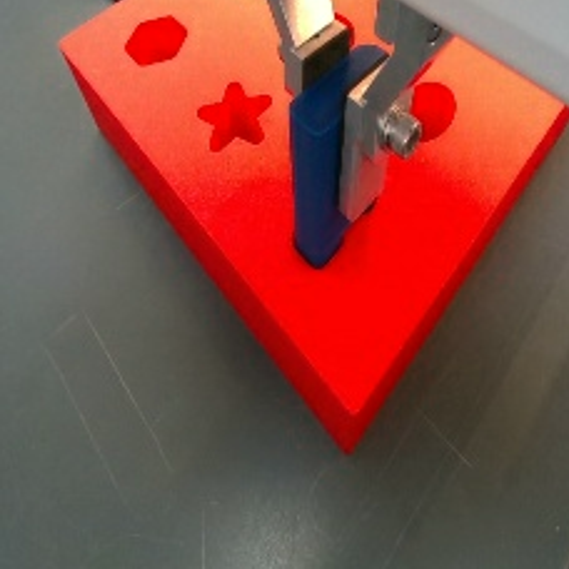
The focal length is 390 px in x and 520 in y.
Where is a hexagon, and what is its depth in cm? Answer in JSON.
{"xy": [160, 41], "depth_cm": 23.6}
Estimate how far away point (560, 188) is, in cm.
23.2
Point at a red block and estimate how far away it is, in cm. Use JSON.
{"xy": [190, 126], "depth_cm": 19.1}
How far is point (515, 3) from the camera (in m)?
0.062
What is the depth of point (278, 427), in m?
0.179
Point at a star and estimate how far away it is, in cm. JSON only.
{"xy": [238, 116], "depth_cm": 21.1}
